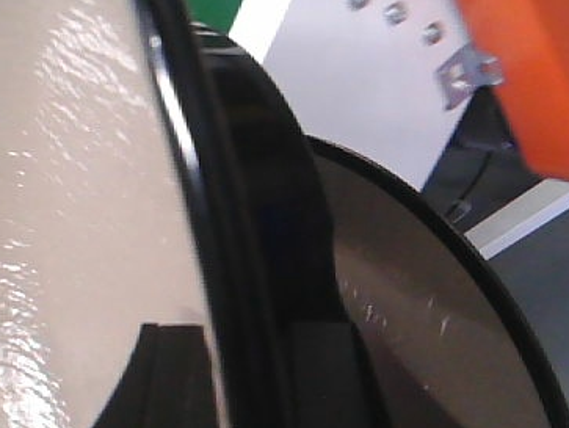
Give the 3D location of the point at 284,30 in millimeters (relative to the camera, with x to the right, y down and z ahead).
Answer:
(0, -152, 636)

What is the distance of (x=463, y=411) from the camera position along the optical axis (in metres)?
0.234

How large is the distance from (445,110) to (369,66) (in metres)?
0.096

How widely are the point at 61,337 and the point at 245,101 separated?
0.109 metres

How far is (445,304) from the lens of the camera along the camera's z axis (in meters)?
0.243

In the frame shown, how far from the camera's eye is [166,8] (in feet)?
0.306

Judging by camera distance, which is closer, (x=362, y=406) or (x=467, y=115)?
(x=362, y=406)

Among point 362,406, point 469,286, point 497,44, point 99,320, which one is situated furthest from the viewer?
point 497,44

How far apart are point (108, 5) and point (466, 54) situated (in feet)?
1.918

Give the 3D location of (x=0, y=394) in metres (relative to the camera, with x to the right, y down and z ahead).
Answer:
(-0.082, 0.052, 0.224)

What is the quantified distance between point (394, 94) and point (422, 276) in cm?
45.7

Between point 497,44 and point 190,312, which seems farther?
point 497,44

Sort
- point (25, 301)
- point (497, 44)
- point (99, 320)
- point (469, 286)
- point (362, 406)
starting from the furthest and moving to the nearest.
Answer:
point (497, 44) > point (469, 286) > point (25, 301) > point (99, 320) > point (362, 406)

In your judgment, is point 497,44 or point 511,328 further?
point 497,44

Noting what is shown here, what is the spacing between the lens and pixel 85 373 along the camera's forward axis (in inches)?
7.56

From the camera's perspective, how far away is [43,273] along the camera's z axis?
0.666ft

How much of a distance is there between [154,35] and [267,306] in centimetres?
3.6

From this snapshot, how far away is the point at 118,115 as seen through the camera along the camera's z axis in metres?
0.155

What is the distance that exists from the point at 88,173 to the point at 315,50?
49.7 cm

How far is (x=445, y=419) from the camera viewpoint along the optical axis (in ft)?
0.292

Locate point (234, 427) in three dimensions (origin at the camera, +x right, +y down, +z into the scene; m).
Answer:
(-0.006, 0.024, 0.088)

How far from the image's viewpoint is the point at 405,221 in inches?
9.81

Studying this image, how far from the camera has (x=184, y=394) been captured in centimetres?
9.0
